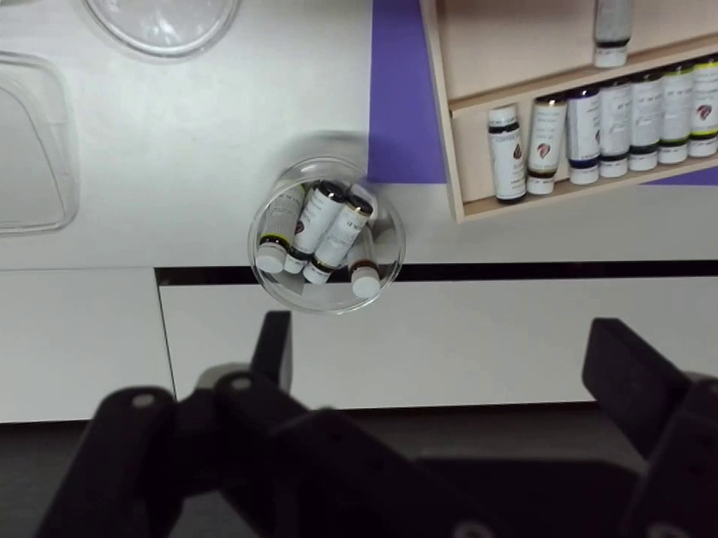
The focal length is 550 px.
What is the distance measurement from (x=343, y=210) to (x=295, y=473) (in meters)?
0.345

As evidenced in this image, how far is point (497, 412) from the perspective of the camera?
2.009 ft

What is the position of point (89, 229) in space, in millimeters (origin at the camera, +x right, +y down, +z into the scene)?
(-232, -34, 464)

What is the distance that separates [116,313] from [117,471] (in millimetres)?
460

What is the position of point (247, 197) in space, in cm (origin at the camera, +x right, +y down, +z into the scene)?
(-9.5, -6.1, 46.3)

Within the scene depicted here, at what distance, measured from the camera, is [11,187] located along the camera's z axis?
17.34 inches

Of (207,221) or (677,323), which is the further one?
(677,323)

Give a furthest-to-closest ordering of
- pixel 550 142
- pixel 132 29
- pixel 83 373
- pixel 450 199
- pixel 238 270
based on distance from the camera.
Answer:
pixel 83 373 > pixel 238 270 > pixel 450 199 > pixel 550 142 > pixel 132 29

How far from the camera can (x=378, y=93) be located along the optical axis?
1.419 feet

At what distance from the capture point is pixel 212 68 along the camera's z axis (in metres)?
0.413

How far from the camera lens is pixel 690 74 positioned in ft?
1.401

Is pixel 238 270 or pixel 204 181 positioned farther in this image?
pixel 238 270

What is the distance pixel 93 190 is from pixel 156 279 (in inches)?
3.72

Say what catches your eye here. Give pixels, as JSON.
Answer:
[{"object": "clear glass jar", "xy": [337, 305]}]

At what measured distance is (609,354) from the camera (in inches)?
5.88

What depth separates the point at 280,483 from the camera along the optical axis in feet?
0.315

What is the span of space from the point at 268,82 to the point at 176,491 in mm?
366

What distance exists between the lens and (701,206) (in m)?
0.510
